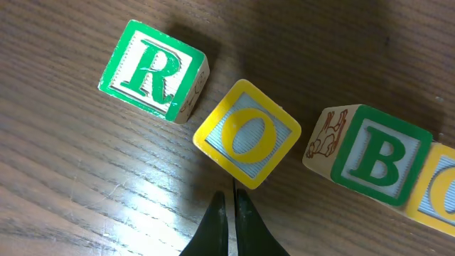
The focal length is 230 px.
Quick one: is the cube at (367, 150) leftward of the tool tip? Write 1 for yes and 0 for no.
0
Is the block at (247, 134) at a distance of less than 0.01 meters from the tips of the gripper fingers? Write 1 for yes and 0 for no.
0
